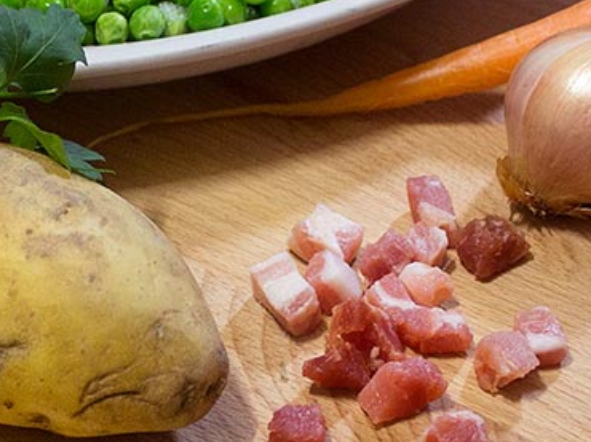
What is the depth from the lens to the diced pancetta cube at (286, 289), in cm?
44.1
